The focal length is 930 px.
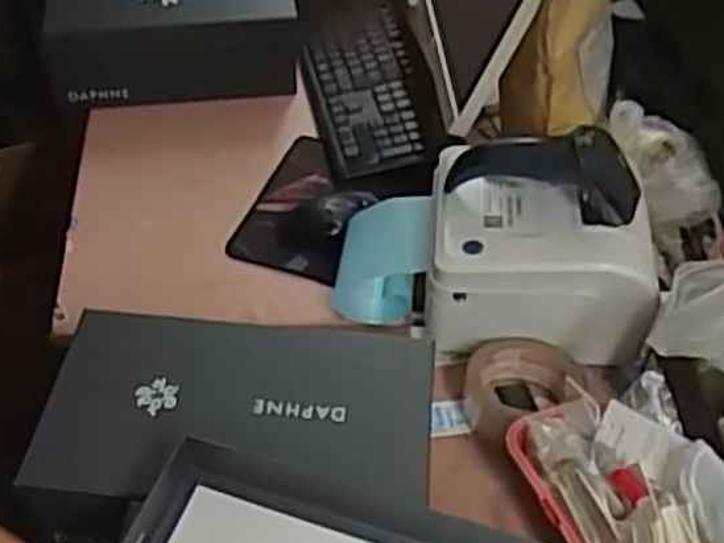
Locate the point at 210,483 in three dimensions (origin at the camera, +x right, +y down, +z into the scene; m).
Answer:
(-0.107, 0.150, 0.651)

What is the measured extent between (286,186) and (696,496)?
1.791ft

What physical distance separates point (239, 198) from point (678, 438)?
1.779 feet

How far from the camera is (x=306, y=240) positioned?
96.5 centimetres

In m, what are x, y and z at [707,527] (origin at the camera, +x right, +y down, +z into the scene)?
(0.230, 0.171, 0.638)

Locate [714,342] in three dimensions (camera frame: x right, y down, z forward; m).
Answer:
(0.246, 0.050, 0.673)

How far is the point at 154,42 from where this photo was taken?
3.400 ft

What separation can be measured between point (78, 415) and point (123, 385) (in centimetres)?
4.3

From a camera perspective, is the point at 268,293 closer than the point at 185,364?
No

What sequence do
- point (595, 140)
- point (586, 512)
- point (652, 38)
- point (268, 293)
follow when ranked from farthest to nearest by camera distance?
1. point (652, 38)
2. point (268, 293)
3. point (595, 140)
4. point (586, 512)

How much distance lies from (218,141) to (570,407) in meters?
0.535

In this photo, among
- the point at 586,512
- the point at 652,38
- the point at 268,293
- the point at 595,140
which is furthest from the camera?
the point at 652,38

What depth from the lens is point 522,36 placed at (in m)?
0.887

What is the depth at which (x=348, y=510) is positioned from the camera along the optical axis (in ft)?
2.074

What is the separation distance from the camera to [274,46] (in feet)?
3.605

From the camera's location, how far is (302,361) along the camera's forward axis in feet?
2.450

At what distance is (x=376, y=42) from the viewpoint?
115.8 cm

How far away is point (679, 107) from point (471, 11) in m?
0.385

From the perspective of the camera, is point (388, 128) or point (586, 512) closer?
point (586, 512)

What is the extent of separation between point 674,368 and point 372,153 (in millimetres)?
452

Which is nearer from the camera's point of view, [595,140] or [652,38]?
[595,140]

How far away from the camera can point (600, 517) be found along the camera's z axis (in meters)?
0.684

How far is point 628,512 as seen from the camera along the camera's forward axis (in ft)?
2.271
